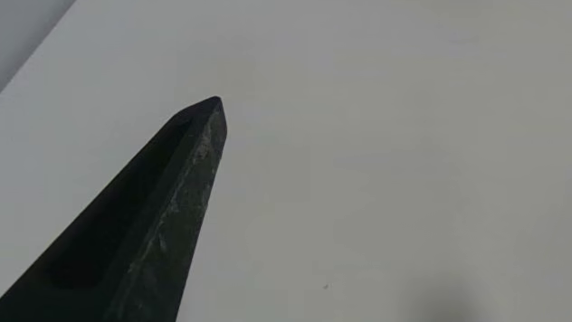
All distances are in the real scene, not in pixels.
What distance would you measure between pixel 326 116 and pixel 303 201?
5.8 centimetres

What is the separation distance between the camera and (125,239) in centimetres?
8.9

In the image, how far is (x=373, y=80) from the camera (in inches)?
12.34

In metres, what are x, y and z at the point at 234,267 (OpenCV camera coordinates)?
(-0.019, 0.042, 0.243)

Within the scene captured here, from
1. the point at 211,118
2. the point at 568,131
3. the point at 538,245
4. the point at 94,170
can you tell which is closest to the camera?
the point at 211,118

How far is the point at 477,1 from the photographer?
0.352 meters

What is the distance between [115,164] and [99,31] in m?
0.150

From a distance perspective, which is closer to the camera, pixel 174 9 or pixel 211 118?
pixel 211 118

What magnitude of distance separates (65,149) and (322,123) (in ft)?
0.447

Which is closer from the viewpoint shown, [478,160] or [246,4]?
[478,160]

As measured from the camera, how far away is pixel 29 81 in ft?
1.271

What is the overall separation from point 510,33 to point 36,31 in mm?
324

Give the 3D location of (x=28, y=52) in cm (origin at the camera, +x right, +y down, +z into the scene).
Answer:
(-17.2, -7.5, 42.9)

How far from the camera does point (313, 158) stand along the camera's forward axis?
0.278 meters

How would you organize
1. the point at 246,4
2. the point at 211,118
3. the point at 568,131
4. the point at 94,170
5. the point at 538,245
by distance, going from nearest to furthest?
the point at 211,118 → the point at 538,245 → the point at 568,131 → the point at 94,170 → the point at 246,4

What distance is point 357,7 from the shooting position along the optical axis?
0.374 meters

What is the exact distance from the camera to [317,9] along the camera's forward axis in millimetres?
384

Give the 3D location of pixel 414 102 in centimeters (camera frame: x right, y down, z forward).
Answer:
(6.6, -3.0, 29.2)

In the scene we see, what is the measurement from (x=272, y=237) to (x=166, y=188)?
154 millimetres

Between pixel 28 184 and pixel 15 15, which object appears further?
pixel 15 15

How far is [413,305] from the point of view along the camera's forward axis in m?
0.210

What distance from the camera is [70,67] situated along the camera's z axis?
15.38 inches

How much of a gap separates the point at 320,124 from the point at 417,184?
0.066m
